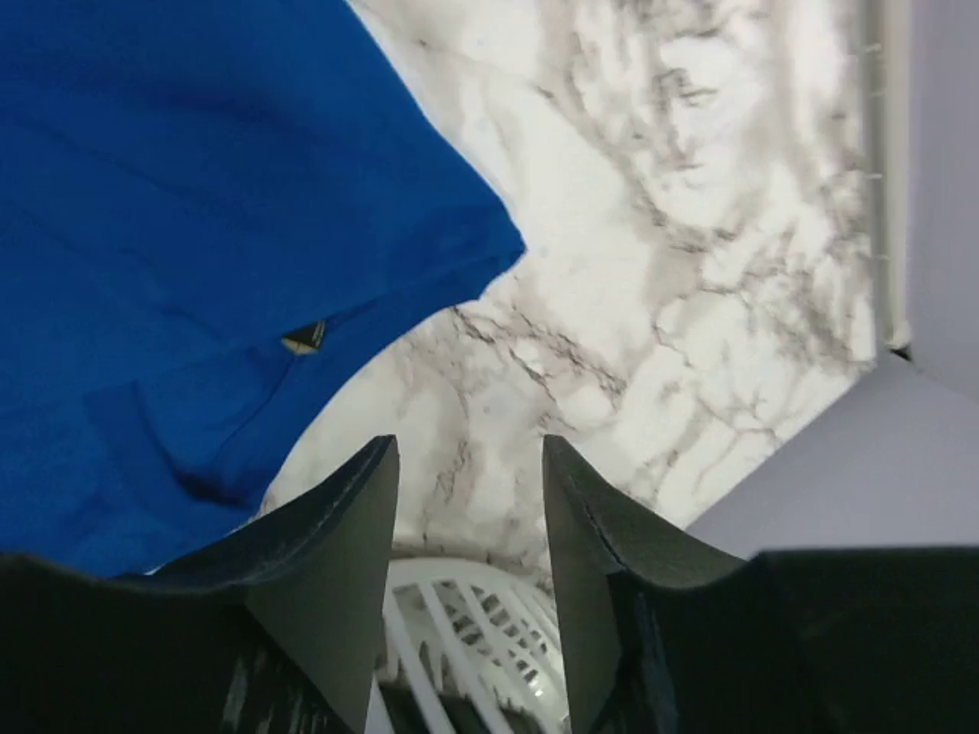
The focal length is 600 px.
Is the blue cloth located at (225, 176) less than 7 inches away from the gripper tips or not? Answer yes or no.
yes
